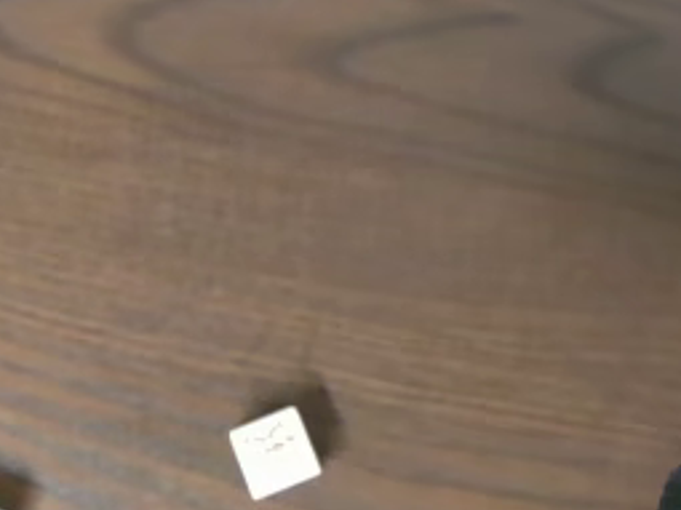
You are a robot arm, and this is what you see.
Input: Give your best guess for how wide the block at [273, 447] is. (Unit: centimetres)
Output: 3.0
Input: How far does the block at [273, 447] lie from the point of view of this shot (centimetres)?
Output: 36.4
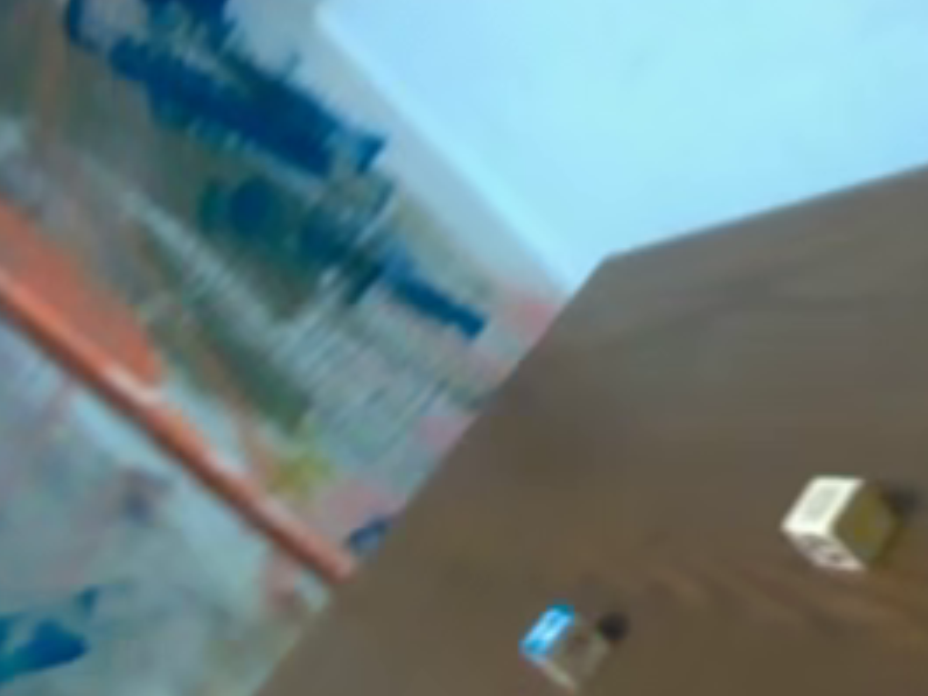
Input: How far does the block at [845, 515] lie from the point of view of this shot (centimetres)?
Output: 49.0
